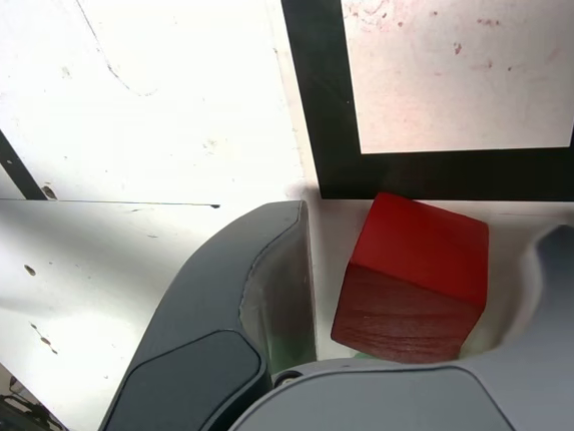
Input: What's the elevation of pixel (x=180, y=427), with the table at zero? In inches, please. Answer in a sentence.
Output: Relative to the table, the height of pixel (x=180, y=427) is 4.1 in.
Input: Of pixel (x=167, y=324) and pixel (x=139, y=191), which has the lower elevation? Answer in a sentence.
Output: The one that's lower is pixel (x=139, y=191).
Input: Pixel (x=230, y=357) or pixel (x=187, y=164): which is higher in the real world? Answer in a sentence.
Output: Of pixel (x=230, y=357) and pixel (x=187, y=164), pixel (x=230, y=357) is higher.
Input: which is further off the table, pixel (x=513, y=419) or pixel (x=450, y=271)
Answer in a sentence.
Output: Of pixel (x=513, y=419) and pixel (x=450, y=271), pixel (x=513, y=419) is higher.
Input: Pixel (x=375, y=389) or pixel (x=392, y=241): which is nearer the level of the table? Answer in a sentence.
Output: Of pixel (x=375, y=389) and pixel (x=392, y=241), pixel (x=392, y=241) is lower.
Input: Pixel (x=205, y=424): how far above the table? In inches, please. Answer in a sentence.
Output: Pixel (x=205, y=424) is 4.0 in above the table.
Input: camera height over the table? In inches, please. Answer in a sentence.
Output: The camera is 4.8 in above the table.
